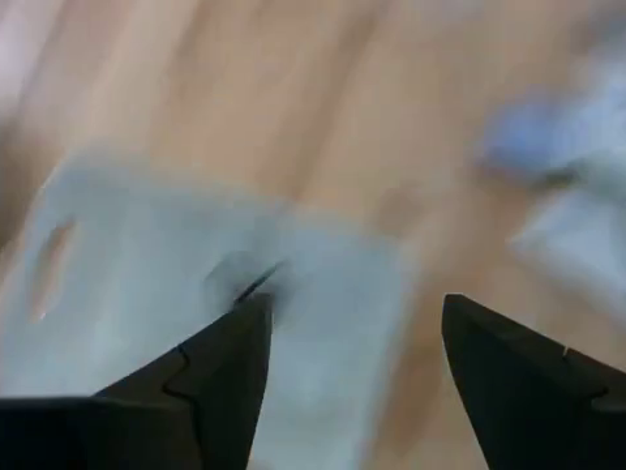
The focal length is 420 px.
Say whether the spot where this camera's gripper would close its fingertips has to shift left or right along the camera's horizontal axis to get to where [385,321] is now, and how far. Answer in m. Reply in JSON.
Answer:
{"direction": "right", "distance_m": 0.036}

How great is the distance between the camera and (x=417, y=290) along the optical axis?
0.910ft

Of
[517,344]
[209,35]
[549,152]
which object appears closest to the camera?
[517,344]

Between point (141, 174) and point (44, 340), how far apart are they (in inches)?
5.31

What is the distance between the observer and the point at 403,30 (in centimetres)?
28.8

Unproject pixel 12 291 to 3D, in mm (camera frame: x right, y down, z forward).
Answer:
(-216, 41, 304)

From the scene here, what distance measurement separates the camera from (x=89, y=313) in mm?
292

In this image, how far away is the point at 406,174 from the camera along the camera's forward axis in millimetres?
282

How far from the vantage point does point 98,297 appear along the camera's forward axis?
0.959ft

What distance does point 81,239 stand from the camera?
301mm

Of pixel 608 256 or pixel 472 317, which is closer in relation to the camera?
pixel 472 317

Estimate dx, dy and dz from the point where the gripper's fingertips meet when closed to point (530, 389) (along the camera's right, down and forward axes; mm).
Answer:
(24, 5, -40)

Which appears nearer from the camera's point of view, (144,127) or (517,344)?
(517,344)

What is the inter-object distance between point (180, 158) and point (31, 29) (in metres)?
0.15

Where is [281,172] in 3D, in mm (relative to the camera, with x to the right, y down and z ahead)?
(-22, -42, 290)

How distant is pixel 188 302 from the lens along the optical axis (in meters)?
0.29

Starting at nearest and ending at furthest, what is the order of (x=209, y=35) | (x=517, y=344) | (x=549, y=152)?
(x=517, y=344)
(x=549, y=152)
(x=209, y=35)

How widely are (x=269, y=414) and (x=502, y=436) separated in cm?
22.7

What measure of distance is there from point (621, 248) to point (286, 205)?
0.698 ft

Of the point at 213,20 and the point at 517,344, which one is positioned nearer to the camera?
the point at 517,344

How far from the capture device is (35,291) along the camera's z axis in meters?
0.30

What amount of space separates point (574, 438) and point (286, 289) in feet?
0.76

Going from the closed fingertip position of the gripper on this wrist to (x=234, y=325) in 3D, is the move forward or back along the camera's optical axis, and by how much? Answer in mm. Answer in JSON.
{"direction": "back", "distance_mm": 24}

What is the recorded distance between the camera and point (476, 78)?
0.923ft

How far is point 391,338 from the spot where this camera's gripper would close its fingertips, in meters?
0.18

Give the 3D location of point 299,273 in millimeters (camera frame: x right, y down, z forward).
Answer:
(-9, 26, 282)
